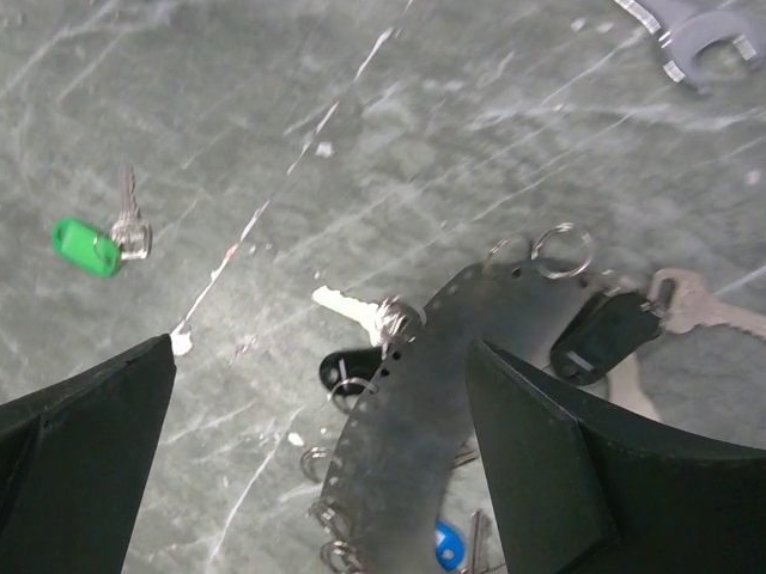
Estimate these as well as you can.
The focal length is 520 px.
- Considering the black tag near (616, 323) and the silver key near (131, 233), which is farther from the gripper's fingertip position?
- the silver key
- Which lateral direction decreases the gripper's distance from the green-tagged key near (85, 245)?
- left
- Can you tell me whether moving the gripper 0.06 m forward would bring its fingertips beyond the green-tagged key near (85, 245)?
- no
